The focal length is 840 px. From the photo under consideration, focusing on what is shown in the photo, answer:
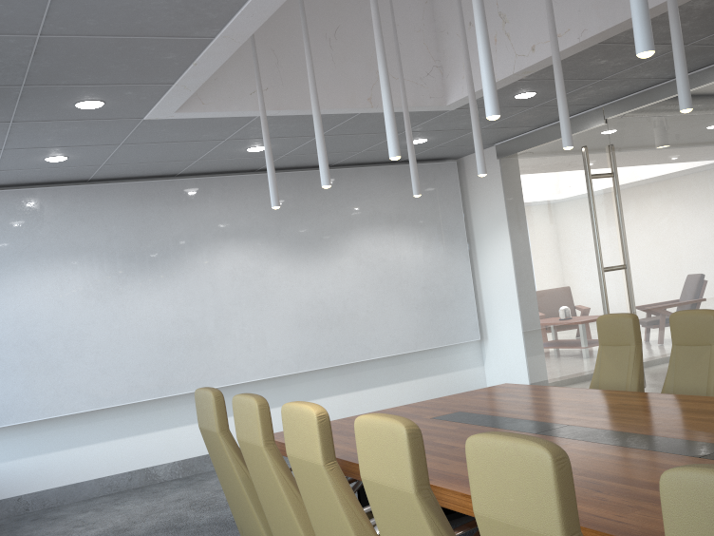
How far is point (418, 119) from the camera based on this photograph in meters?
8.53

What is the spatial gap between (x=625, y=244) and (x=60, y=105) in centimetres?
588

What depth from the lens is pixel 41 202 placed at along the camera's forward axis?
30.1 ft

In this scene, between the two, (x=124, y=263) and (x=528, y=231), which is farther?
(x=528, y=231)

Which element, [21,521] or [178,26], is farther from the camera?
[21,521]

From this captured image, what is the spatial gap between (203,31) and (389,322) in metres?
6.42

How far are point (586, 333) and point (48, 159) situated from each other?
20.0ft

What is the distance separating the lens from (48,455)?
916 centimetres

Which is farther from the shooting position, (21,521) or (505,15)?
(21,521)

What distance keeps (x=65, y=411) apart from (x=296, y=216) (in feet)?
11.6

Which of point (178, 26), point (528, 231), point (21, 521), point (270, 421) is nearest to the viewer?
point (270, 421)

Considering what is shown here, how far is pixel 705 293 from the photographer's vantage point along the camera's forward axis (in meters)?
8.17

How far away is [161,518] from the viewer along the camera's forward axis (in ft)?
26.0

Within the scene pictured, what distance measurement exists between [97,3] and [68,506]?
6.40m

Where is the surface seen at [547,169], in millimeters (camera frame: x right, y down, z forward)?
(2278, -1173, 10077)

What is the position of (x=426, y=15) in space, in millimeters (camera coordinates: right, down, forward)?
(655, -2359, 7968)

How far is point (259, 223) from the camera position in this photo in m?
10.2

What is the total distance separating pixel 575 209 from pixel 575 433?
532cm

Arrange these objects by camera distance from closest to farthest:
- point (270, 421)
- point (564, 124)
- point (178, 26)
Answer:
point (270, 421), point (178, 26), point (564, 124)

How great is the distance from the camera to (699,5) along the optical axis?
19.1ft

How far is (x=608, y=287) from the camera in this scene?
30.7 feet

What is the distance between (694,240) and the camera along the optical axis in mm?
8235

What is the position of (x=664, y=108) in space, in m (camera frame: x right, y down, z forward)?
(3.07, -1.59, 8.41)
